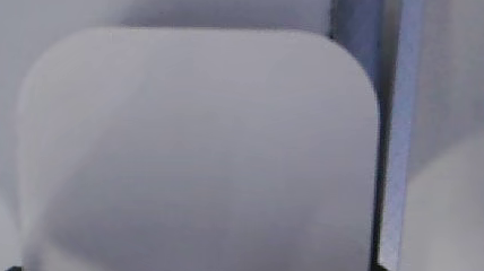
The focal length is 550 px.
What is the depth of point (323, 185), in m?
0.099
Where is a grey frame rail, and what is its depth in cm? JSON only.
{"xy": [405, 102], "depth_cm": 12.7}
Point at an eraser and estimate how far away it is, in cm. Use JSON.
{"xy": [193, 192], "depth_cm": 9.8}
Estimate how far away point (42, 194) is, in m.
0.096
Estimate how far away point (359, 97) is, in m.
0.096
